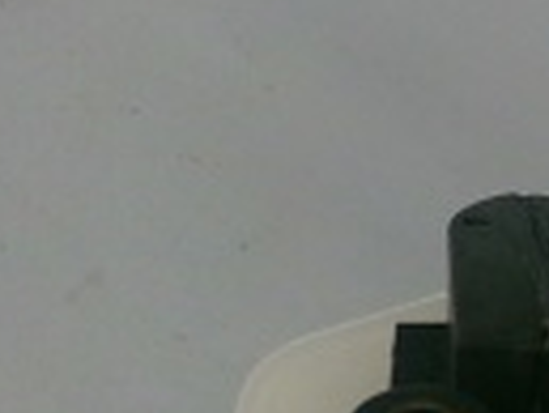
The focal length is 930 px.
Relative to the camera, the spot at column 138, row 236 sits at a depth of 17cm.
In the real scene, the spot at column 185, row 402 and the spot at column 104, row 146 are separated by 5cm, point to point.
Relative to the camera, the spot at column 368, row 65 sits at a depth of 17cm.
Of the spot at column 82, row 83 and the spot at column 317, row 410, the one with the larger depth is the spot at column 82, row 83.
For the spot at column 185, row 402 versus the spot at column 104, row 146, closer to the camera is the spot at column 185, row 402.
